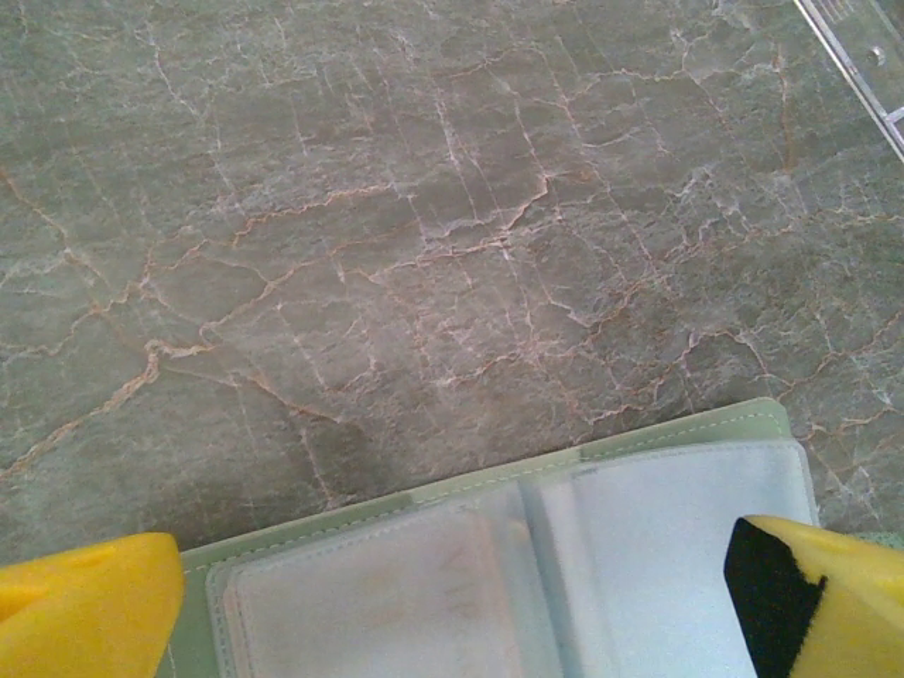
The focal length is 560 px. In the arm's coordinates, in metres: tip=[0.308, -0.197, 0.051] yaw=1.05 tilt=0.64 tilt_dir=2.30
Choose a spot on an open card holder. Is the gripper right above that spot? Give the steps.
Open card holder: at (564, 565)
Spot straight below the gripper: (417, 514)
Gap right in the image ≈ 0.035 m
Gap up in the image ≈ -0.012 m
Image right, in the arm's axes = (cos(yaw), sin(yaw)) = (cos(1.05), sin(1.05)) = (0.498, 0.867)
Image up, in the arm's axes = (-sin(yaw), cos(yaw)) = (-0.867, 0.498)
Move = gap right · image right + gap up · image up = 0.035 · (0.498, 0.867) + (-0.012) · (-0.867, 0.498) = (0.028, 0.024) m
Goal = tip + move = (0.308, -0.197) + (0.028, 0.024) = (0.336, -0.173) m
Length of the move = √(0.028² + 0.024²) = 0.037 m
Lined up (within 0.02 m)? 0.037 ≥ 0.02, so no
